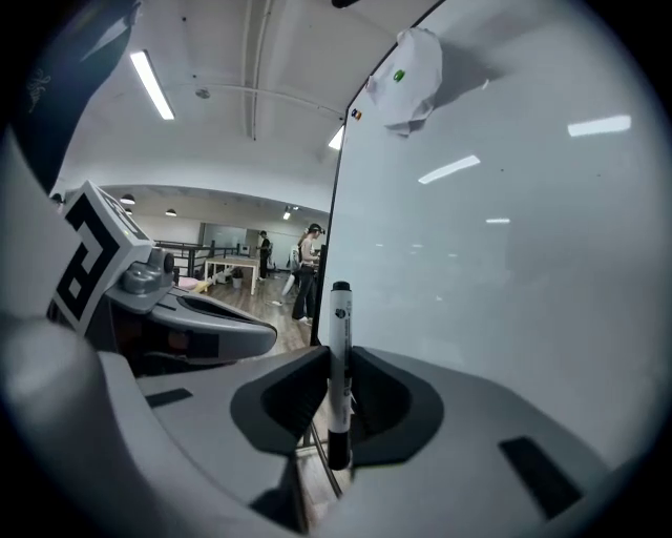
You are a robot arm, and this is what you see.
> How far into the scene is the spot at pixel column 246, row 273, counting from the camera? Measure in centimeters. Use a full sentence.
The distance between the lens and the spot at pixel column 246, row 273 is 404.7 cm.
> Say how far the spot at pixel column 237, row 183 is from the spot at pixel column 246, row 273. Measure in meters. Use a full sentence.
A string stretched from the spot at pixel column 237, row 183 to the spot at pixel column 246, row 273 would measure 2.446 m.
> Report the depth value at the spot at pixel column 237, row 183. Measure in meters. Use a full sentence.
Seen from the camera, the spot at pixel column 237, row 183 lies at a depth of 2.457 m.
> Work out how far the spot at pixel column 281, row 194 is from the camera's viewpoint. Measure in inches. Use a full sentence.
Relative to the camera, the spot at pixel column 281, row 194 sits at a depth of 112.7 in.
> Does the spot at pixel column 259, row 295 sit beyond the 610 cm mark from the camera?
no
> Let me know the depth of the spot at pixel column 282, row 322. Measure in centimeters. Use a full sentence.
From the lens, the spot at pixel column 282, row 322 is about 239.7 cm away.
